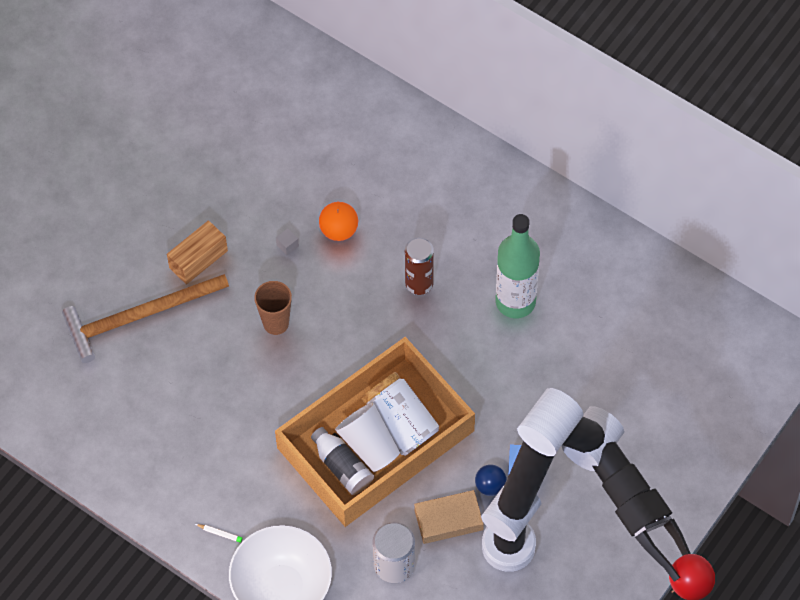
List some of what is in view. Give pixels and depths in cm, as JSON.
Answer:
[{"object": "ball", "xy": [490, 479], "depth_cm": 454.7}]

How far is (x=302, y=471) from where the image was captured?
458.3cm

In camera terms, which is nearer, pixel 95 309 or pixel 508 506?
pixel 508 506

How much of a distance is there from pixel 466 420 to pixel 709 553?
1.087 m

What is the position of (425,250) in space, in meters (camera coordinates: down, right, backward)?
(-0.091, 0.047, -4.673)

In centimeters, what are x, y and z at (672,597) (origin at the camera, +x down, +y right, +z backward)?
(63.1, 57.8, -541.9)

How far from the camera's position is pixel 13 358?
4.729 m

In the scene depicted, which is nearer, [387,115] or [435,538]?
[435,538]

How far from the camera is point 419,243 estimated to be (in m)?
4.680

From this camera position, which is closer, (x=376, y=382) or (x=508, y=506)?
(x=508, y=506)

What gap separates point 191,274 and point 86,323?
21.6 centimetres

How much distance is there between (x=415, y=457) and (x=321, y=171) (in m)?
0.665

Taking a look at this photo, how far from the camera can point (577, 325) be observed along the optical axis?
4749 millimetres

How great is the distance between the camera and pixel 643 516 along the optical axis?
13.506 feet

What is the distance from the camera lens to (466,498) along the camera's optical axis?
4557 millimetres

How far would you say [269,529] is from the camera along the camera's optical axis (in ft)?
14.777

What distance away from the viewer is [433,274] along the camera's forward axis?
15.604ft

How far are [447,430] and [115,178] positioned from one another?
2.803 feet
